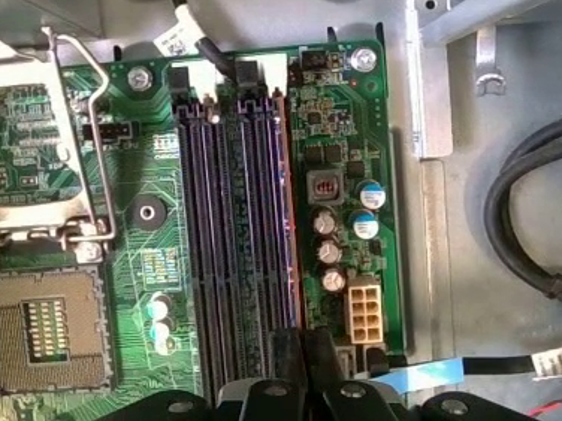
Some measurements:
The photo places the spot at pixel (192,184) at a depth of 19 centimeters.
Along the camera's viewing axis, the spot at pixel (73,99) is 18 centimeters out.
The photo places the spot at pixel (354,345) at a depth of 19 centimeters.
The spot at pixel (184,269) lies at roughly 20 centimeters from the camera.
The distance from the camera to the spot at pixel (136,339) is 20 centimeters.
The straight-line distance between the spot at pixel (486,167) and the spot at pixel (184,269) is 11 centimeters.
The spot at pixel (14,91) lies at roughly 19 centimeters from the camera.
